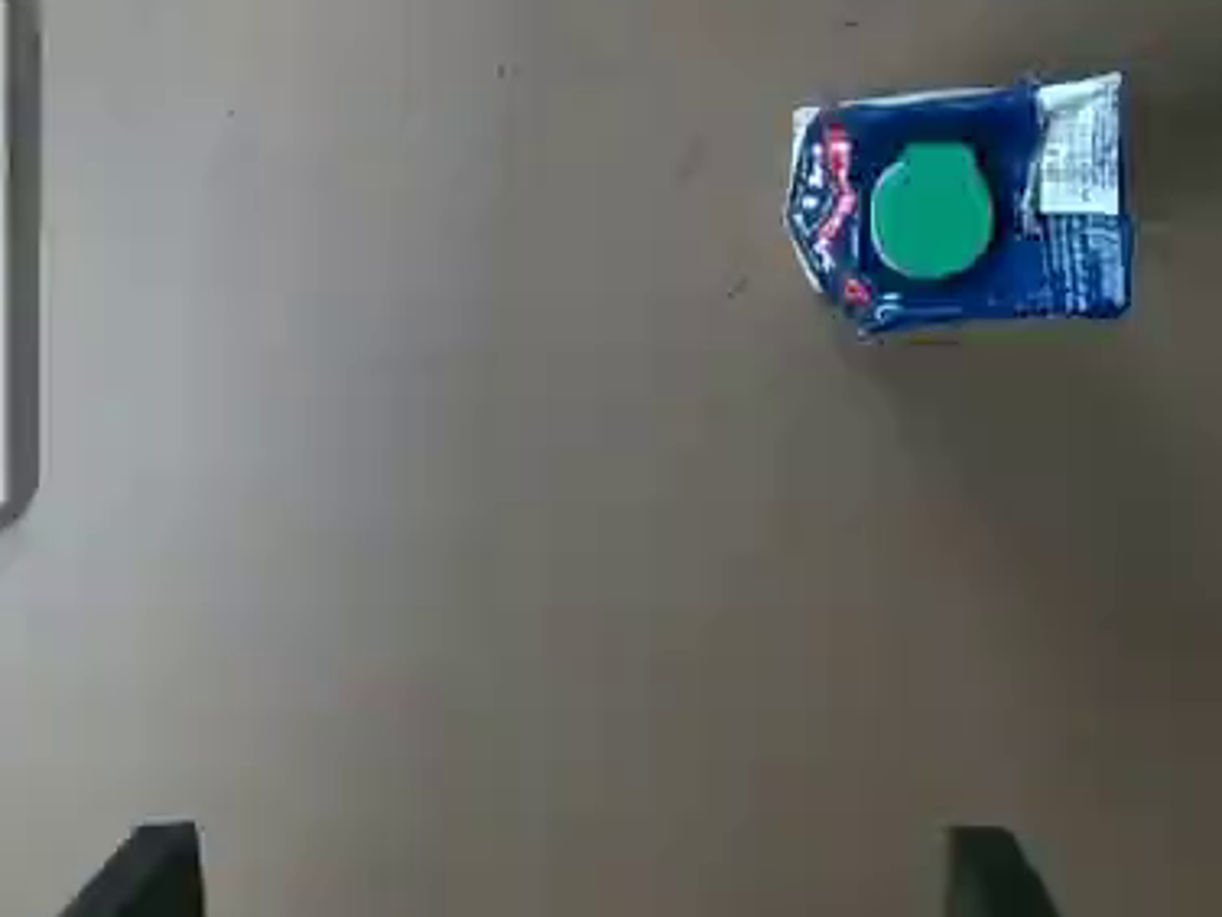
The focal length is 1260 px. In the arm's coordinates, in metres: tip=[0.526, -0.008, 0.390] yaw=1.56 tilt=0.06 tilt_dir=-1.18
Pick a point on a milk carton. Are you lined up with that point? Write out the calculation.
Milk carton: pixel (950, 209)
Where the gripper would land: (685, 404)
Gap right in the picture ≈ 0.077 m
Gap up in the picture ≈ 0.079 m
Picture right, in the arm's axes = (cos(yaw), sin(yaw)) = (cos(1.56), sin(1.56)) = (0.011, 1.000)
Picture up, in the arm's axes = (-sin(yaw), cos(yaw)) = (-1.000, 0.011)
Move = gap right * picture right + gap up * picture up = 0.077 * (0.011, 1.000) + 0.079 * (-1.000, 0.011) = (-0.078, 0.078) m
New position = tip + move = (0.526, -0.008) + (-0.078, 0.078) = (0.448, 0.070) m
Length of the move = sqrt((-0.078)^2 + 0.078^2) = 0.110 m
Lined up (within 0.02 m)? 0.110 >= 0.02, so no
